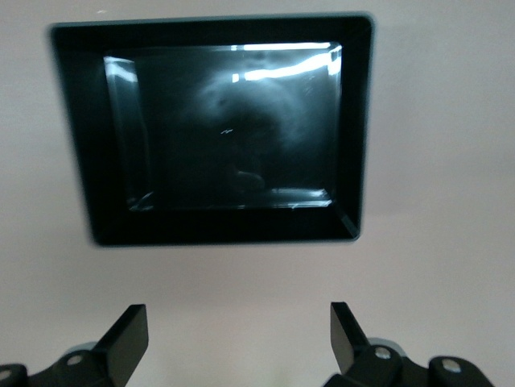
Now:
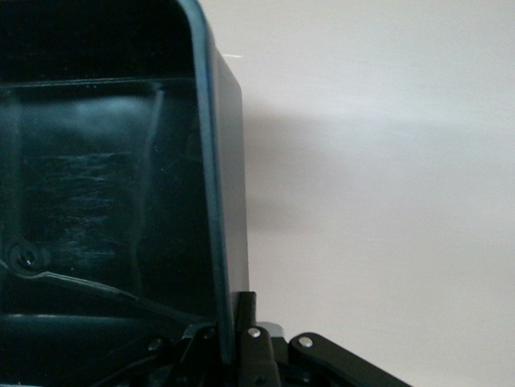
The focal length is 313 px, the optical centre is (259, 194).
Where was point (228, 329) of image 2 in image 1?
on the gripper
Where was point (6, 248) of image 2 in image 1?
out of view
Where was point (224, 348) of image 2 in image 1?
on the gripper
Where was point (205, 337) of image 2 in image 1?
on the gripper
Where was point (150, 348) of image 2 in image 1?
on the gripper
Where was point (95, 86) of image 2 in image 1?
out of view
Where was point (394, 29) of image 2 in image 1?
out of view
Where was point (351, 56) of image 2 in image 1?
out of view
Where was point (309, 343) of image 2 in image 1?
on the gripper
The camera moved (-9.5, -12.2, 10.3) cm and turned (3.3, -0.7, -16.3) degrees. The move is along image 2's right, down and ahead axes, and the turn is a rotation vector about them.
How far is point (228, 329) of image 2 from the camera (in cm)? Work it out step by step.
In image 1: it moves with the camera, so can't triangulate
Depth by eye ≈ 10.8 cm
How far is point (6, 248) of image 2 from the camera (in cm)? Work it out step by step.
In image 1: out of view, so can't triangulate
Depth by eye ≈ 24.0 cm
